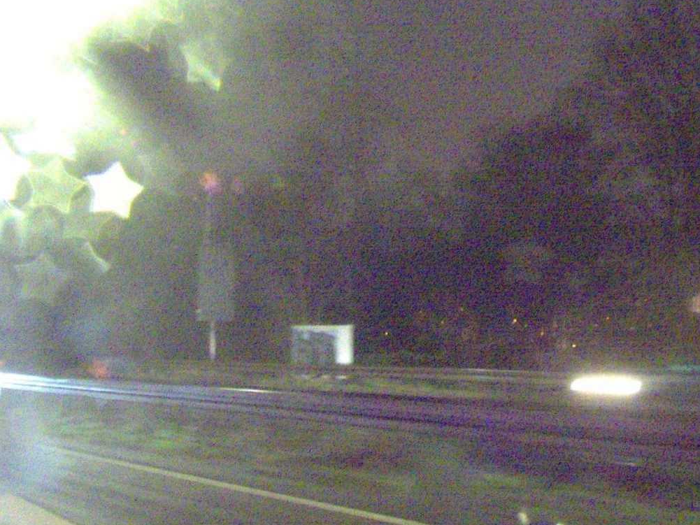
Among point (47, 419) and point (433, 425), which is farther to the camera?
point (47, 419)

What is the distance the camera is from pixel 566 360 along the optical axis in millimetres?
21581

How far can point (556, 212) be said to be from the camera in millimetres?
32681

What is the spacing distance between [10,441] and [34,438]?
361mm

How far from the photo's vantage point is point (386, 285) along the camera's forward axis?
3248 centimetres

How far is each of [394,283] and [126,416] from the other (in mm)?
22223

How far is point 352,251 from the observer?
3196 centimetres

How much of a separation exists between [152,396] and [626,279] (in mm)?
16394

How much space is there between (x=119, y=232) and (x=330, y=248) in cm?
1555

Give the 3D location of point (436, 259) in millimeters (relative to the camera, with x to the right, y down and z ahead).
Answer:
(4388, -126, 35992)

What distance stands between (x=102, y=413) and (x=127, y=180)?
1050 inches

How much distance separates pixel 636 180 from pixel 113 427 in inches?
784

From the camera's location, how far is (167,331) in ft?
112

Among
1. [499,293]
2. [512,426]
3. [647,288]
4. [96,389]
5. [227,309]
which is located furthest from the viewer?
[499,293]

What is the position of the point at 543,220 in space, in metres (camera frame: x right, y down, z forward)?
(9.38, -1.96, 34.59)

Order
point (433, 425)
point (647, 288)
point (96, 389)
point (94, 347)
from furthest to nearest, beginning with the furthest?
1. point (94, 347)
2. point (647, 288)
3. point (96, 389)
4. point (433, 425)

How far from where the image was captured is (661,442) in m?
5.49

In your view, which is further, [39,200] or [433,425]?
[39,200]

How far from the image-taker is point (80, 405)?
12882 millimetres

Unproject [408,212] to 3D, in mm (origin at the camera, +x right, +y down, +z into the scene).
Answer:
(2692, -2264, 32938)

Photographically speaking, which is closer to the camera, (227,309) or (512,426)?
(512,426)

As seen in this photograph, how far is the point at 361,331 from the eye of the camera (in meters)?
27.2

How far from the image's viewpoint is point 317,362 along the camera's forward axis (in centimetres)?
2262
